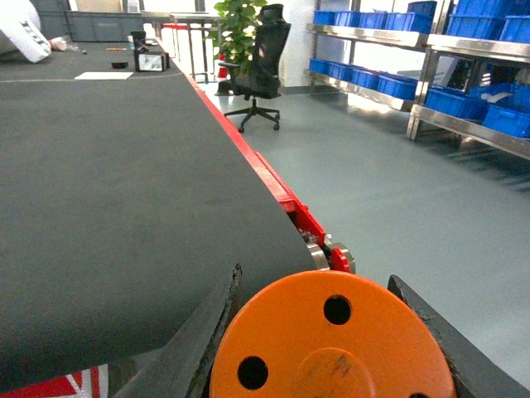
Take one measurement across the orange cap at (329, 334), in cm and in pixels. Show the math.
Actual size ≈ 4.0 cm
Opposite edges: (225, 334), (431, 334)
Apparent size = 431 − 225 = 206 px
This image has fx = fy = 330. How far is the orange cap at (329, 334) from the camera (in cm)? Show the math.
Distance = focal length × actual size / apparent size = 330 × 4.0 / 206 = 6.4 cm
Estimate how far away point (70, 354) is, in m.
0.356
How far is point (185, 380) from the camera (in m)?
0.061
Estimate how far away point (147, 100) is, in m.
1.126
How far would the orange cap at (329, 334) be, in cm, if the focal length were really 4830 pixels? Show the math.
Distance = focal length × actual size / apparent size = 4830 × 4.0 / 206 = 93.8 cm
